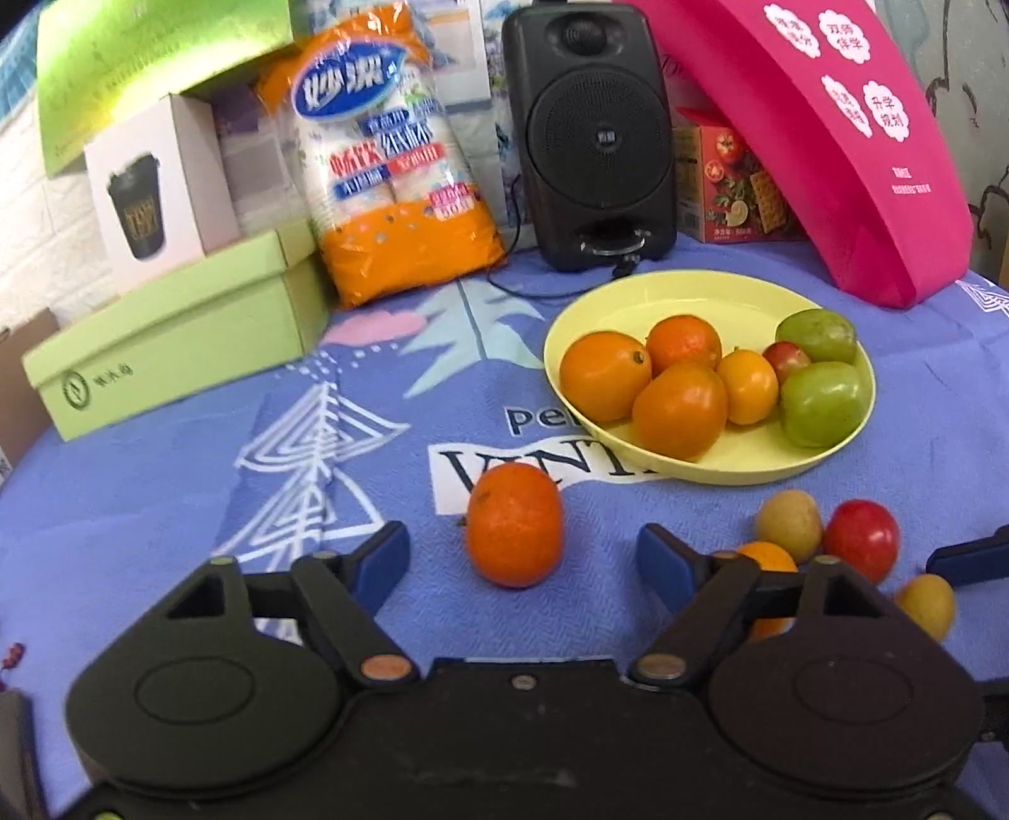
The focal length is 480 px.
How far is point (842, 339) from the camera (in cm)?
20.6
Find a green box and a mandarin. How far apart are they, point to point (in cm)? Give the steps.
Green box: at (176, 341), depth ~ 27.9 cm
Mandarin: at (513, 525), depth ~ 14.3 cm
Offset in the image plane ~ 26.5 cm
Depth offset = 27.9 - 14.3 = 13.6 cm
Distance = sqrt(offset in the image plane**2 + depth offset**2) = sqrt(26.5**2 + 13.6**2) = 29.8 cm
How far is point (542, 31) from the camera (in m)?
0.27
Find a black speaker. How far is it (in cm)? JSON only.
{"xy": [596, 135], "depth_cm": 31.2}
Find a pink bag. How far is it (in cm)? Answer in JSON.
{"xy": [832, 125], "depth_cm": 25.6}
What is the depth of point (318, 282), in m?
0.35
